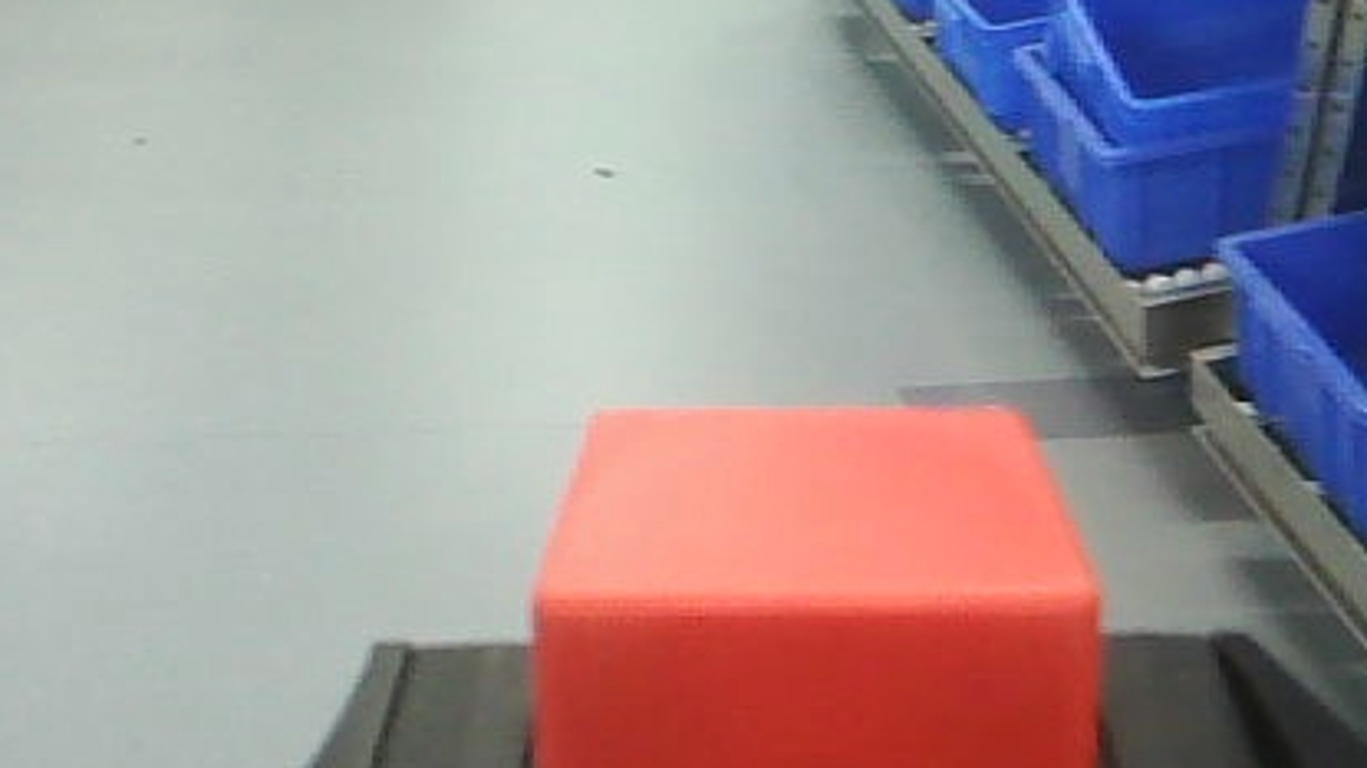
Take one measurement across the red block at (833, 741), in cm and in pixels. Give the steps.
Actual span ≈ 3.3 cm
Edges: (538, 741), (1095, 741)
Span in pixels = 1095 - 538 = 557 px
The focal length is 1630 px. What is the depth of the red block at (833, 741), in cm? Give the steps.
Depth = focal length × actual span / span in pixels = 1630 × 3.3 / 557 = 9.7 cm
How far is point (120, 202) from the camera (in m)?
2.396
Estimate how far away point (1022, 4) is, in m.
2.444
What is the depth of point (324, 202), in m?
2.422
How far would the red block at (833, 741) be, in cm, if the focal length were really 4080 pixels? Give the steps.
Depth = focal length × actual span / span in pixels = 4080 × 3.3 / 557 = 24.2 cm
